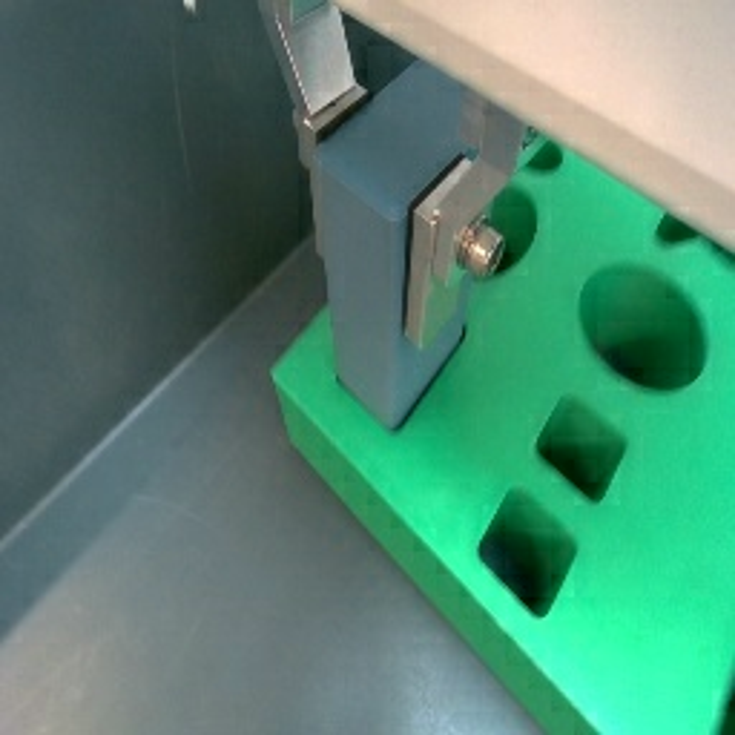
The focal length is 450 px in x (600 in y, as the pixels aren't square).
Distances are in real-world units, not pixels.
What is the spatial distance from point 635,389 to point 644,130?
5.42 inches

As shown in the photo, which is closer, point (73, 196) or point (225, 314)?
point (73, 196)

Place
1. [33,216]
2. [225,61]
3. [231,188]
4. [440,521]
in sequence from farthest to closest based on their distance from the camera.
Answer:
[231,188] > [225,61] > [33,216] > [440,521]

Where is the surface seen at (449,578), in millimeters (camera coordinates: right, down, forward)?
(31, 55, 156)

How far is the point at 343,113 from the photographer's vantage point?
0.124 metres

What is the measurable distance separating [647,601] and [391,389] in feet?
0.323

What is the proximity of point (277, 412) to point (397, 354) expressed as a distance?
0.107m

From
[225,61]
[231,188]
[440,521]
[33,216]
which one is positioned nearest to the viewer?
[440,521]

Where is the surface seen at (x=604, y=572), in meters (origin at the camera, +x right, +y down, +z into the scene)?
(0.082, 0.052, 0.149)

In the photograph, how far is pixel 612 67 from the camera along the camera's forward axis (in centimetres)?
6.3

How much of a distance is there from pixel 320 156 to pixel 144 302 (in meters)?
0.146

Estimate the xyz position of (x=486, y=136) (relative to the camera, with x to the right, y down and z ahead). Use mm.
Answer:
(29, -40, 103)

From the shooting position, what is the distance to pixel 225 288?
25.7 centimetres

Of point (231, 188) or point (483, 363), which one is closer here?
point (483, 363)

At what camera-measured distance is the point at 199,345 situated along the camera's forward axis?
0.835 feet

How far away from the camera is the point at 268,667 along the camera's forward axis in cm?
18.5

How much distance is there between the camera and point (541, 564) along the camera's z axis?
180 mm

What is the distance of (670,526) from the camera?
0.507 ft

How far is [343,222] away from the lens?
125 mm

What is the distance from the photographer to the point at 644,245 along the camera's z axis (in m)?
0.209

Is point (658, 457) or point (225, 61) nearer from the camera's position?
point (658, 457)

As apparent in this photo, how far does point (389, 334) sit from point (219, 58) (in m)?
0.153

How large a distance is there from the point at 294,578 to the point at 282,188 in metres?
0.165
